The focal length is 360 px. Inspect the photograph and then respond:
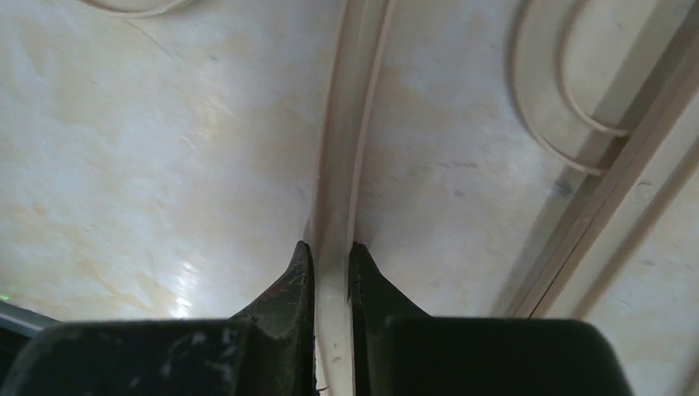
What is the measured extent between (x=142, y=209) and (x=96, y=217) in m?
0.025

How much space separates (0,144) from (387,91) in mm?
167

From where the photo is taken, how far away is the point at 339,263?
14.6cm

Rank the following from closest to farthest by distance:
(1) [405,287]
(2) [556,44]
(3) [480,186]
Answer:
1. (2) [556,44]
2. (3) [480,186]
3. (1) [405,287]

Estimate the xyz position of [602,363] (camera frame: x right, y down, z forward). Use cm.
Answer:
(2.3, 1.5, 3.2)

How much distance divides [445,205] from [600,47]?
0.070m

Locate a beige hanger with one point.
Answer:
(349, 124)

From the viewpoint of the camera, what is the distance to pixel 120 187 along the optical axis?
153 millimetres

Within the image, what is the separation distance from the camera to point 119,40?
129 mm

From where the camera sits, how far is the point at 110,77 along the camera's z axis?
134mm

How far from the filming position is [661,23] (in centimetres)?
10.6

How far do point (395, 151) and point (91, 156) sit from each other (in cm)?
12.7

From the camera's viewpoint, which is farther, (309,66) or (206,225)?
(206,225)

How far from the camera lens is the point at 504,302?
15.1 centimetres

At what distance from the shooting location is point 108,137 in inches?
5.69

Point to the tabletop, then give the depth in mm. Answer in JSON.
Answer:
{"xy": [165, 165], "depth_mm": 146}

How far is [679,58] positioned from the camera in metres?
0.108

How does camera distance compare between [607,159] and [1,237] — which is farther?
[1,237]

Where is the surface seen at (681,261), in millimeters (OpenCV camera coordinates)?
(126, 23, 134)
